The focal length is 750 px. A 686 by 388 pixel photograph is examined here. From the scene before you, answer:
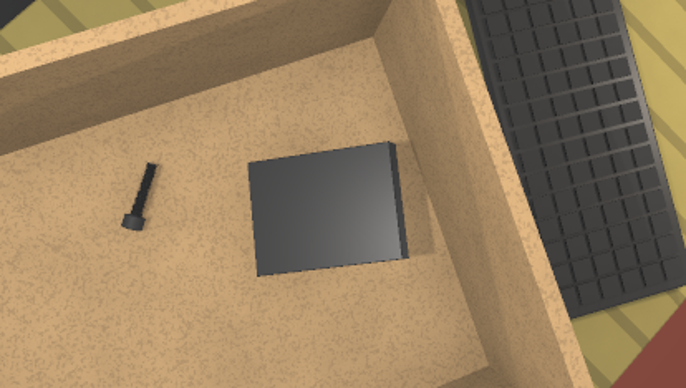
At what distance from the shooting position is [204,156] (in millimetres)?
592

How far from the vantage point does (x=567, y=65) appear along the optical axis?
59.9 centimetres

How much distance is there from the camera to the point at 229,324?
1.947 feet

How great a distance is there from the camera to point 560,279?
23.54 inches

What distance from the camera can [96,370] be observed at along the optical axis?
58.7cm

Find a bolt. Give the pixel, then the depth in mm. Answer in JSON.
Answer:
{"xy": [143, 196], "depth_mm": 578}

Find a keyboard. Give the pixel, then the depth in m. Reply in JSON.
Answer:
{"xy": [555, 48], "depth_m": 0.601}

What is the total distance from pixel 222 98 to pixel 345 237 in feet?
0.493

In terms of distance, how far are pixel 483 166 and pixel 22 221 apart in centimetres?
35.9

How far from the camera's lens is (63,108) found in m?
0.488

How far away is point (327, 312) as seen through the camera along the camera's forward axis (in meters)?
0.599

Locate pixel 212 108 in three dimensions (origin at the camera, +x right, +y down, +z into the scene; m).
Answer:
(-0.101, -0.068, 0.593)

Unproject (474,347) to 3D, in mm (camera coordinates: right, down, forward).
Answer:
(106, 121, 607)

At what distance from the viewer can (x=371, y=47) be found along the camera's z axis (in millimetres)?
602
